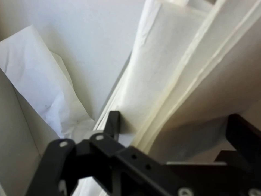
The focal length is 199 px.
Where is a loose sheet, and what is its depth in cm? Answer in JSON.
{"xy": [41, 84], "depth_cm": 31.9}
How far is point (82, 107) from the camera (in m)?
0.35
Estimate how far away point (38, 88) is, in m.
0.32
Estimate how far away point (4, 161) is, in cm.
35.5
